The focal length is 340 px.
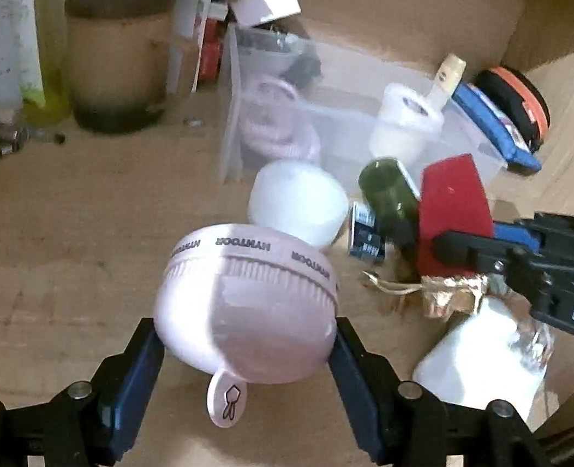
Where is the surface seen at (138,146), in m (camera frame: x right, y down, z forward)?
(-0.117, -0.071, 0.245)

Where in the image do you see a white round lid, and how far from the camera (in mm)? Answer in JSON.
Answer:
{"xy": [295, 204], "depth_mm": 206}

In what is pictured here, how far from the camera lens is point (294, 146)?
0.23m

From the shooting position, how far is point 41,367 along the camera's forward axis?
0.407ft

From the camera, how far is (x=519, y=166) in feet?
1.59

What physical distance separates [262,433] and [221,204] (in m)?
0.15

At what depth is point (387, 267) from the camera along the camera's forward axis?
9.25 inches

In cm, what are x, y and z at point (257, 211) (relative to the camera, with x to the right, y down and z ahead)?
(-1.8, -1.3, 20.6)

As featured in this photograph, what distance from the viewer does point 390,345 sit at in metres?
0.19

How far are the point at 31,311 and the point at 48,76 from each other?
0.639 ft

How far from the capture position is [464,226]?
6.45 inches

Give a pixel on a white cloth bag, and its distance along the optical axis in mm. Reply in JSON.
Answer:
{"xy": [480, 367], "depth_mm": 163}

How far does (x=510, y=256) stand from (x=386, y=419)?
117 mm

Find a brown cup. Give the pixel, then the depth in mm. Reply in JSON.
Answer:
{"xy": [114, 55], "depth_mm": 189}

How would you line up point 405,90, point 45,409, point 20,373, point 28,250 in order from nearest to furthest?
point 45,409
point 20,373
point 28,250
point 405,90

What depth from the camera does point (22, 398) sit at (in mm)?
110

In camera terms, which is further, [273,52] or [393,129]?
[273,52]

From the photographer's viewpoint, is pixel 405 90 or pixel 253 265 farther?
pixel 405 90

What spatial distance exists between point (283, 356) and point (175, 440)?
0.09m

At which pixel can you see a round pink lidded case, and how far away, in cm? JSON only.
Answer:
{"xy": [245, 302], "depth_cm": 8.6}

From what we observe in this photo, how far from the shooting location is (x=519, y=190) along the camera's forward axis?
0.42m
